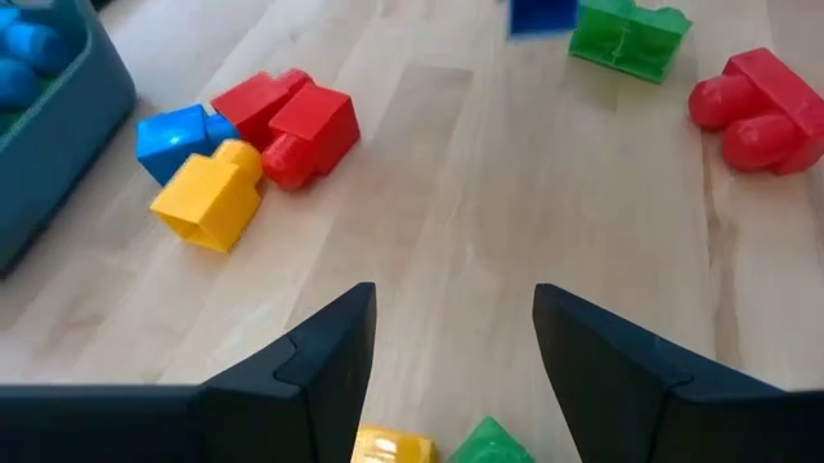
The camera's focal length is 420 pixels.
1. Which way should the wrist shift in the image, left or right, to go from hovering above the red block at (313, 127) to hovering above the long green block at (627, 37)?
Right
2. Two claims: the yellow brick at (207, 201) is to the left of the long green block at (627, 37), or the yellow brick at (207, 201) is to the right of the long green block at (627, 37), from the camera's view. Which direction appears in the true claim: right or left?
Left
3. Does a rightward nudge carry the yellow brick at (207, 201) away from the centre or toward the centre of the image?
Toward the centre
